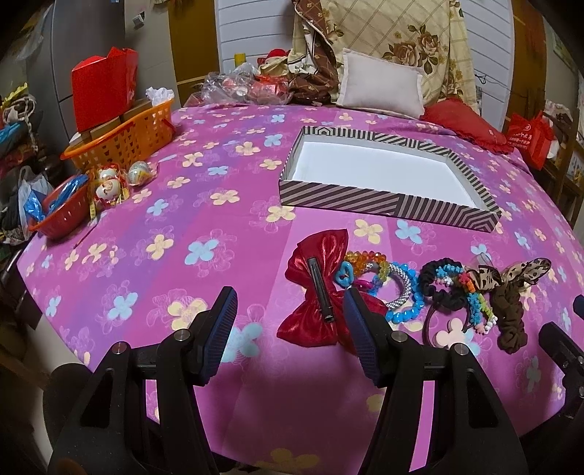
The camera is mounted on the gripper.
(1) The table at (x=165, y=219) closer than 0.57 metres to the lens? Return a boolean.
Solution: True
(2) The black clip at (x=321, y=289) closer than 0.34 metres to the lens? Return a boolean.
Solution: True
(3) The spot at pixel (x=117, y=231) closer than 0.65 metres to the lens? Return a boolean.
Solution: True
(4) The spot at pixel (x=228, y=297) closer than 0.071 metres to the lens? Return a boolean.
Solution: False
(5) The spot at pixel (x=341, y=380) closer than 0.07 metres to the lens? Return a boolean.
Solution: False
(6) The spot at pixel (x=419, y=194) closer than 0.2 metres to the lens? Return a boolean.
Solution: False
